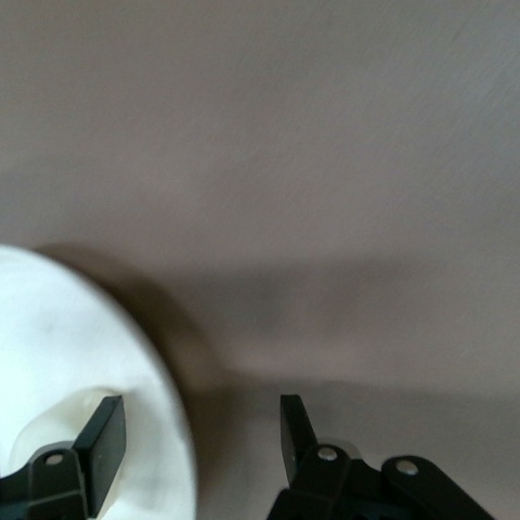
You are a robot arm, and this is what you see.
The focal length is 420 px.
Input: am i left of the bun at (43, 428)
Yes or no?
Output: no
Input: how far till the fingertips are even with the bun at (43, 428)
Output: Around 15 millimetres to go.
